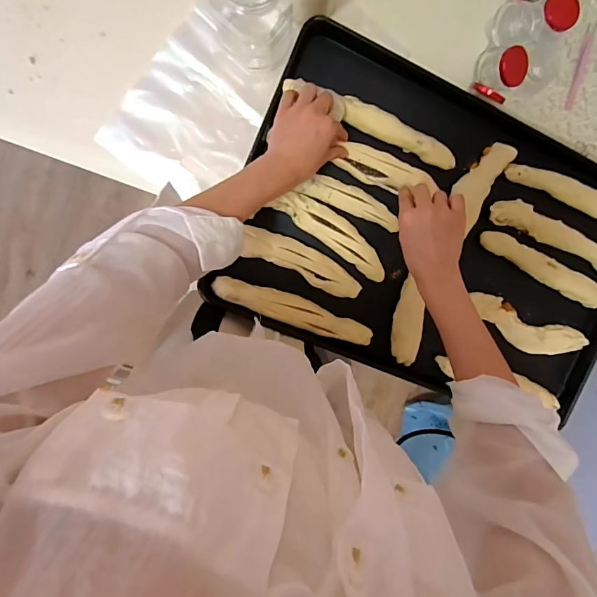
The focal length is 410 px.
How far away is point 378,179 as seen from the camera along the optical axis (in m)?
0.548

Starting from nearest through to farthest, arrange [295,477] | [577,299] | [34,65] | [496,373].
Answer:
[295,477] → [496,373] → [34,65] → [577,299]

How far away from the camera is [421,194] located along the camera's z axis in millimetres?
462

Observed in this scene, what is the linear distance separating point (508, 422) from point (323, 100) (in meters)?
0.403

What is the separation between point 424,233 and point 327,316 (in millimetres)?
197

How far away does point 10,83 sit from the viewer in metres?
0.525

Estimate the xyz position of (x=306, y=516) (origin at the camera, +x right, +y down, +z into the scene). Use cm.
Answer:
(0.6, 11.3, 22.0)

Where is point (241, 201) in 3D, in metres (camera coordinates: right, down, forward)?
(-0.057, -0.101, 0.421)

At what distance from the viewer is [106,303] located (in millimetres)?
287

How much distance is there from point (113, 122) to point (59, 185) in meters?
0.926

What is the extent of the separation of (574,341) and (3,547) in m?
0.677

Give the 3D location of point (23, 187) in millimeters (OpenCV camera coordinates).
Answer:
(-826, -342, 1300)

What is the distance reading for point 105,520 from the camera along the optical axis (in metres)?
0.164

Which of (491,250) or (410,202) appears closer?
(410,202)

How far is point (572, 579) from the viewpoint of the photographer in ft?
0.868

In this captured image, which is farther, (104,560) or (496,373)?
(496,373)

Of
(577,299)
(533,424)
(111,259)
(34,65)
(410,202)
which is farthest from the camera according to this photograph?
(577,299)

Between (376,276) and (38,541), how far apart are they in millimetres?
485

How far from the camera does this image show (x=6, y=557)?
0.150 m

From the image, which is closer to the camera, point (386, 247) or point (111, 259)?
point (111, 259)

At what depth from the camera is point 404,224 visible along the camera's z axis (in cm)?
45.2

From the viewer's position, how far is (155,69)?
1.718 feet

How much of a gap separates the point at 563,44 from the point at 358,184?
37.4 centimetres
